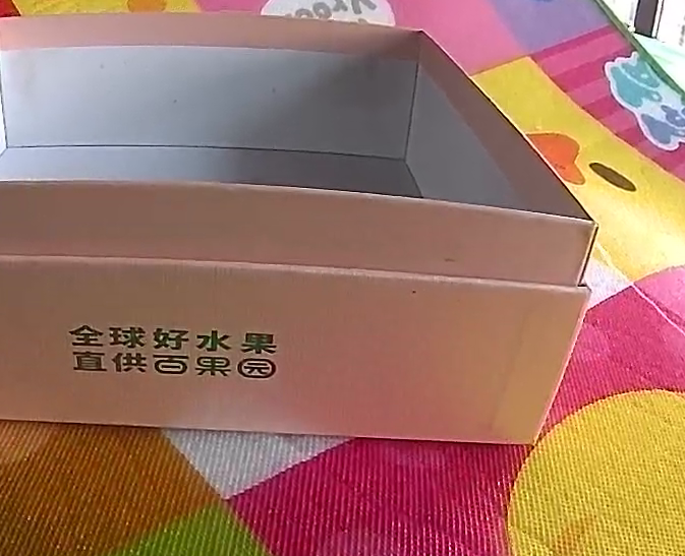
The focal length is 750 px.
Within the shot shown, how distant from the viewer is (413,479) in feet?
0.620

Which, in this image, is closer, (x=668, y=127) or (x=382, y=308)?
(x=382, y=308)

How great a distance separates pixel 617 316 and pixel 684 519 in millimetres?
95

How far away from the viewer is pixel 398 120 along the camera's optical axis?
1.160 ft

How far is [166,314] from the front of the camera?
0.559 feet

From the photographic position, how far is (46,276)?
0.161 meters

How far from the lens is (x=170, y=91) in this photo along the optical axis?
0.334 meters

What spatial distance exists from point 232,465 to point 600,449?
107mm

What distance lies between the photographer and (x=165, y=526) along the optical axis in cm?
16.4

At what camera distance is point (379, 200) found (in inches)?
6.49

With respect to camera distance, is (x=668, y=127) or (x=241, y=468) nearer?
(x=241, y=468)

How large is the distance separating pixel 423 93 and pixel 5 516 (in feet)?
0.809

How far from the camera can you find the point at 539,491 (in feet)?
0.632

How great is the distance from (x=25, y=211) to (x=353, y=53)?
0.216 m

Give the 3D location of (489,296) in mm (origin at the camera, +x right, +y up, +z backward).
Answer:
(35, -4, -178)

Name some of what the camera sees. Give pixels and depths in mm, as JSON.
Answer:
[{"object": "open pink box", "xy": [181, 306], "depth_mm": 169}]

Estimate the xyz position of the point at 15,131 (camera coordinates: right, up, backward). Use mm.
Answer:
(-150, 74, -332)

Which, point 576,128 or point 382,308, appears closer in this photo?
point 382,308
